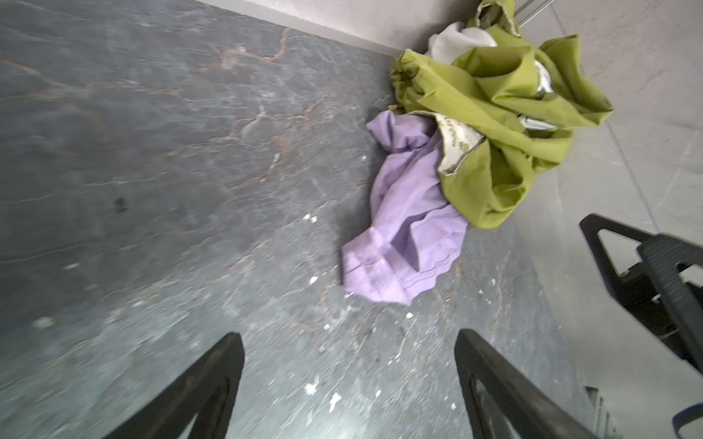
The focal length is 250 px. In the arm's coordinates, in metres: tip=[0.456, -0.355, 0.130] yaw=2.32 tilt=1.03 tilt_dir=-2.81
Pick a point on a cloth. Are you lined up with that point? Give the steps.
Cloth: at (396, 258)
Where the gripper would land, going straight down: (261, 342)
Gap right in the image ≈ 0.098 m
Gap up in the image ≈ 0.062 m
Image right, in the arm's axes = (cos(yaw), sin(yaw)) = (cos(2.32), sin(2.32)) = (-0.681, 0.732)
Image up, in the arm's axes = (-sin(yaw), cos(yaw)) = (-0.732, -0.681)
Move = gap right × image right + gap up × image up = 0.098 × (-0.681, 0.732) + 0.062 × (-0.732, -0.681) = (-0.112, 0.030) m
Goal = tip + move = (0.456, -0.355) + (-0.112, 0.030) = (0.344, -0.325) m
Length of the move = √((-0.112)² + 0.030²) = 0.116 m
Lined up (within 0.02 m)? 0.116 ≥ 0.02, so no
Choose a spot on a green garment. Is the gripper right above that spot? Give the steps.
Green garment: at (482, 90)
Where the gripper would land, going straight down: (261, 342)
Gap right in the image ≈ 0.231 m
Gap up in the image ≈ 0.291 m
Image right, in the arm's axes = (cos(yaw), sin(yaw)) = (cos(2.32), sin(2.32)) = (-0.681, 0.732)
Image up, in the arm's axes = (-sin(yaw), cos(yaw)) = (-0.732, -0.681)
Move = gap right × image right + gap up × image up = 0.231 × (-0.681, 0.732) + 0.291 × (-0.732, -0.681) = (-0.370, -0.029) m
Goal = tip + move = (0.456, -0.355) + (-0.370, -0.029) = (0.086, -0.384) m
Length of the move = √((-0.370)² + (-0.029)²) = 0.371 m
Lined up (within 0.02 m)? 0.371 ≥ 0.02, so no
